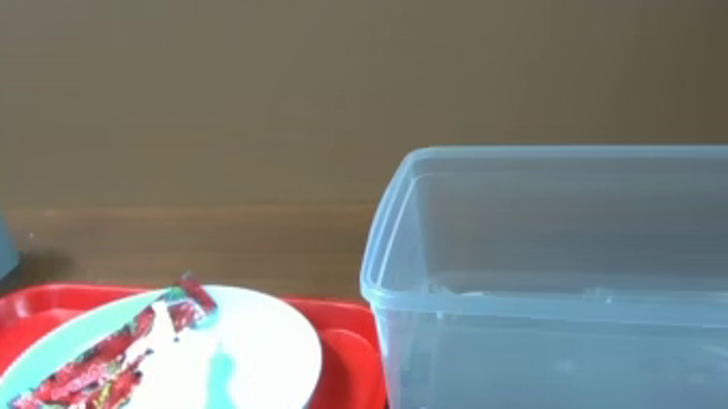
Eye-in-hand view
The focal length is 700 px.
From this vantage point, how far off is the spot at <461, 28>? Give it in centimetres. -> 56.8 centimetres.
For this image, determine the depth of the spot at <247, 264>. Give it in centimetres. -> 54.8 centimetres.
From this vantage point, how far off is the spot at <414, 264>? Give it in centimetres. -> 40.9 centimetres.
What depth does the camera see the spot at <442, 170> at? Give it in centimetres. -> 43.6 centimetres.
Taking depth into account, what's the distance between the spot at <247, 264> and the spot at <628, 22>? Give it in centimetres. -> 35.4 centimetres.
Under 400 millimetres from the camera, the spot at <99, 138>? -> No.
